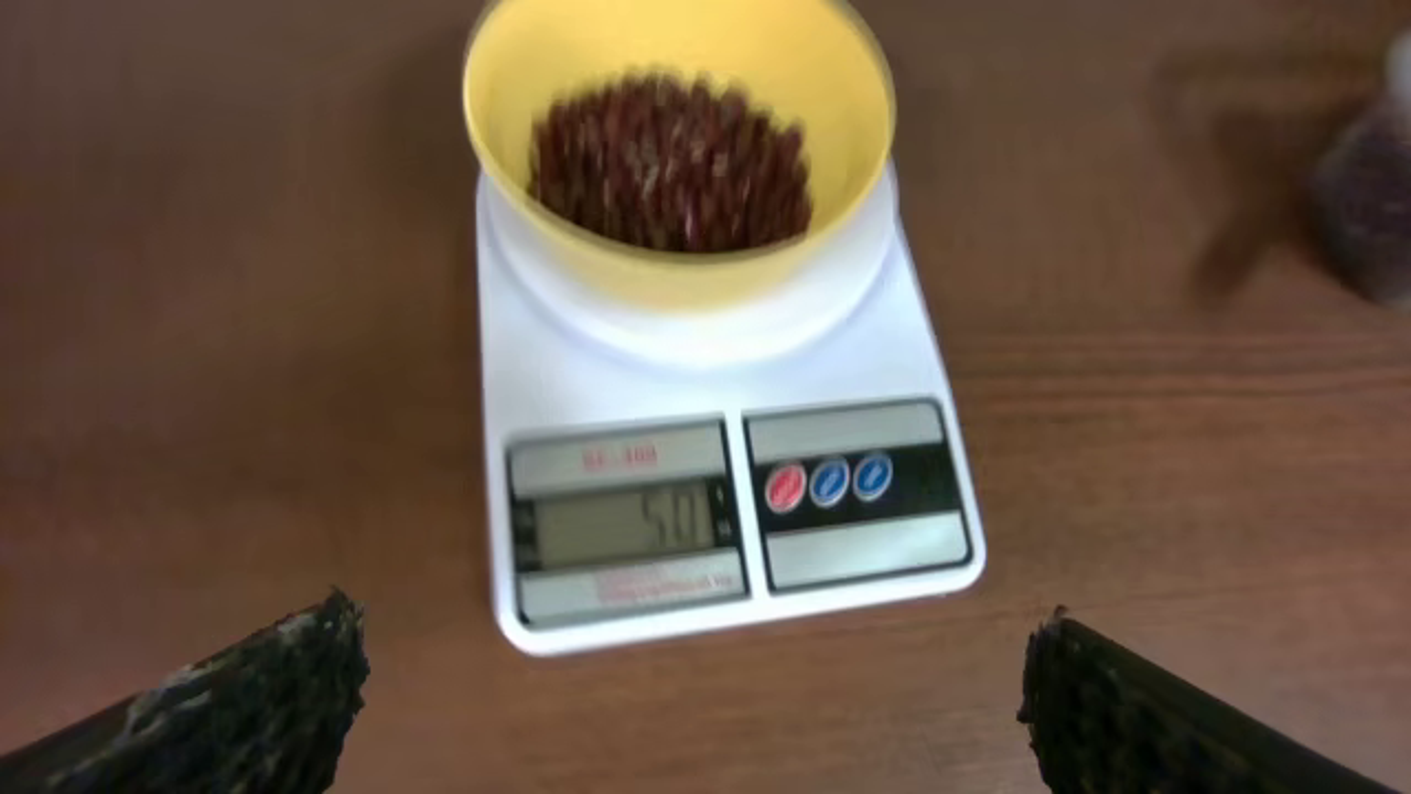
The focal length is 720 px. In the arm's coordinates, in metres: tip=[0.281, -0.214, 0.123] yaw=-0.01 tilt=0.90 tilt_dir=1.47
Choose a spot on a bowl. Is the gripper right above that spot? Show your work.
Bowl: at (785, 47)
Spot straight below the gripper: (652, 699)
Error right in the picture ≈ 0.033 m
Error up in the picture ≈ 0.194 m
Picture right, in the arm's axes = (cos(yaw), sin(yaw)) = (cos(-0.01), sin(-0.01)) = (1.000, -0.010)
Picture up, in the arm's axes = (-sin(yaw), cos(yaw)) = (0.010, 1.000)
Move = error right × picture right + error up × picture up = 0.033 × (1.000, -0.010) + 0.194 × (0.010, 1.000) = (0.035, 0.194) m
Goal = tip + move = (0.281, -0.214) + (0.035, 0.194) = (0.316, -0.020) m
Distance to move = √(0.035² + 0.194²) = 0.197 m
Lined up (within 0.02 m)? 0.197 ≥ 0.02, so no
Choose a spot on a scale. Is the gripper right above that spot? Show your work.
Scale: at (728, 473)
Spot straight below the gripper: (652, 699)
Error right in the picture ≈ 0.020 m
Error up in the picture ≈ 0.065 m
Picture right, in the arm's axes = (cos(yaw), sin(yaw)) = (cos(-0.01), sin(-0.01)) = (1.000, -0.010)
Picture up, in the arm's axes = (-sin(yaw), cos(yaw)) = (0.010, 1.000)
Move = error right × picture right + error up × picture up = 0.020 × (1.000, -0.010) + 0.065 × (0.010, 1.000) = (0.021, 0.065) m
Goal = tip + move = (0.281, -0.214) + (0.021, 0.065) = (0.302, -0.149) m
Distance to move = √(0.021² + 0.065²) = 0.068 m
Lined up (within 0.02 m)? 0.068 ≥ 0.02, so no
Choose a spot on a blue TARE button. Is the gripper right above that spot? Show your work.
Blue TARE button: at (830, 475)
Spot straight below the gripper: (652, 699)
Error right in the picture ≈ 0.053 m
Error up in the picture ≈ 0.066 m
Picture right, in the arm's axes = (cos(yaw), sin(yaw)) = (cos(-0.01), sin(-0.01)) = (1.000, -0.010)
Picture up, in the arm's axes = (-sin(yaw), cos(yaw)) = (0.010, 1.000)
Move = error right × picture right + error up × picture up = 0.053 × (1.000, -0.010) + 0.066 × (0.010, 1.000) = (0.054, 0.065) m
Goal = tip + move = (0.281, -0.214) + (0.054, 0.065) = (0.335, -0.149) m
Distance to move = √(0.054² + 0.065²) = 0.085 m
Lined up (within 0.02 m)? 0.085 ≥ 0.02, so no
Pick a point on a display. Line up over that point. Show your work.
Display: at (644, 521)
Spot straight below the gripper: (652, 699)
Error right in the picture ≈ -0.004 m
Error up in the picture ≈ 0.049 m
Picture right, in the arm's axes = (cos(yaw), sin(yaw)) = (cos(-0.01), sin(-0.01)) = (1.000, -0.010)
Picture up, in the arm's axes = (-sin(yaw), cos(yaw)) = (0.010, 1.000)
Move = error right × picture right + error up × picture up = -0.004 × (1.000, -0.010) + 0.049 × (0.010, 1.000) = (-0.004, 0.049) m
Goal = tip + move = (0.281, -0.214) + (-0.004, 0.049) = (0.277, -0.165) m
Distance to move = √((-0.004)² + 0.049²) = 0.049 m
Lined up already (within 0.02 m)? 0.049 ≥ 0.02, so no
